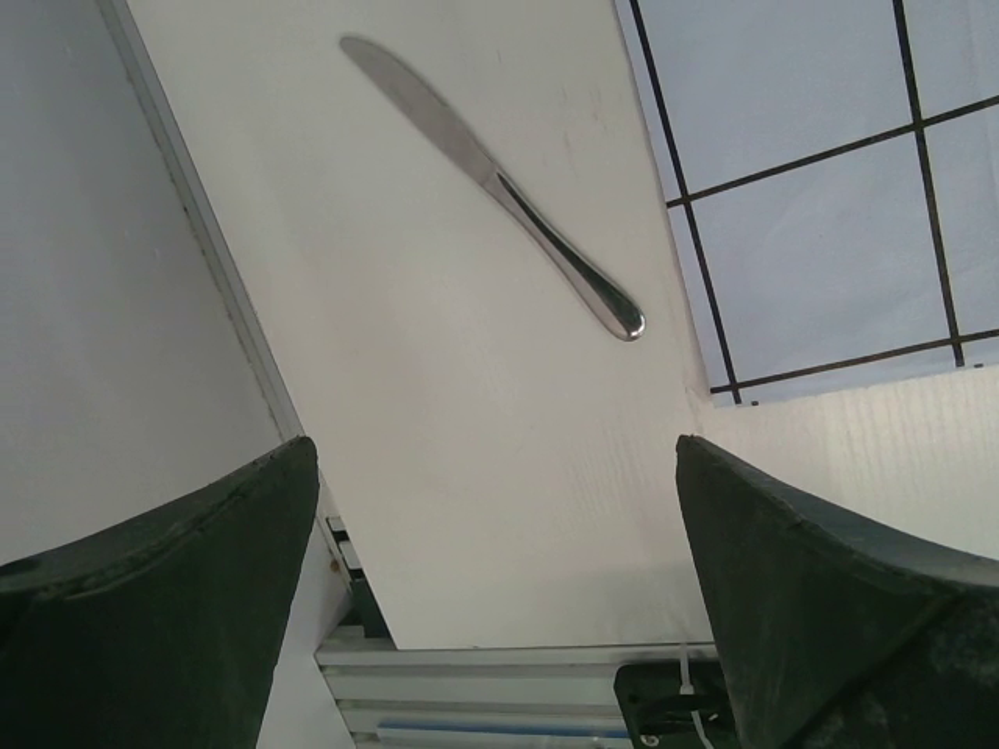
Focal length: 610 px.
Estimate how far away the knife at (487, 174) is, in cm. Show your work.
Real size ≈ 18.7 cm
Endpoints: (356, 36), (641, 336)
Size in the image = √((641 − 356)² + (336 − 36)²) = 414 px
Distance from the camera = focal length × real size / size in the image = 610 × 18.7 / 414 = 27.6 cm
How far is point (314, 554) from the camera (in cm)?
44.4
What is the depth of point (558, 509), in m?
0.320
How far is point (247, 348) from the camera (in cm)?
41.6
